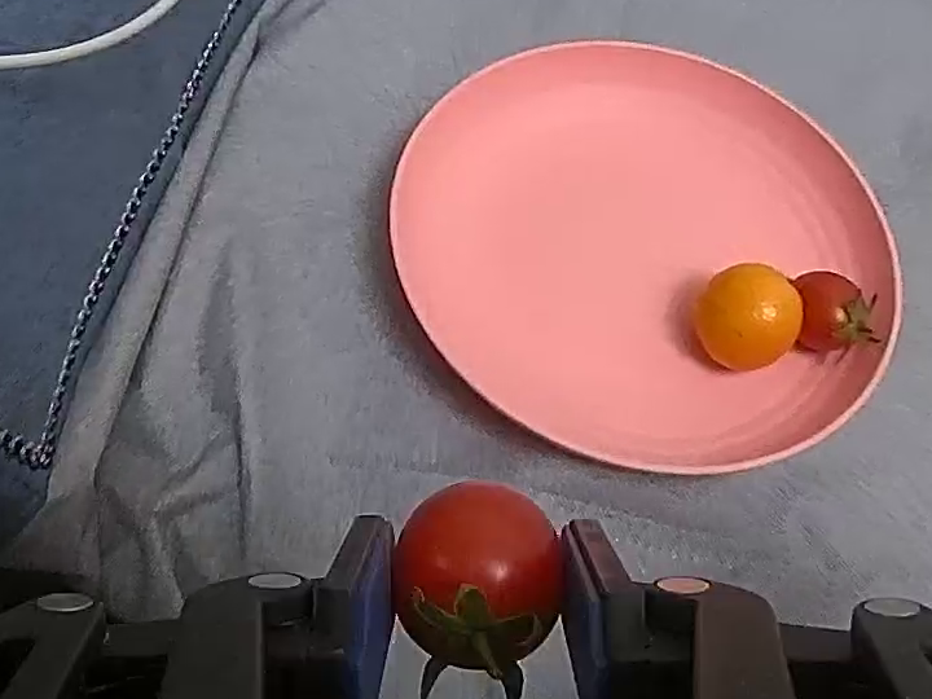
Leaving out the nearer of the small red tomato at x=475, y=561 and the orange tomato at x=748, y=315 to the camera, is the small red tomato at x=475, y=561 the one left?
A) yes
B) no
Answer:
B
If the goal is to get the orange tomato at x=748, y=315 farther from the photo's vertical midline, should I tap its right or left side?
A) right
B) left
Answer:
B
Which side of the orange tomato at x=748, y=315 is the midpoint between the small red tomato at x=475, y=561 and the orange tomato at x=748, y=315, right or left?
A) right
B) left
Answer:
B
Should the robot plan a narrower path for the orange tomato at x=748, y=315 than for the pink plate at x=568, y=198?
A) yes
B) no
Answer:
A
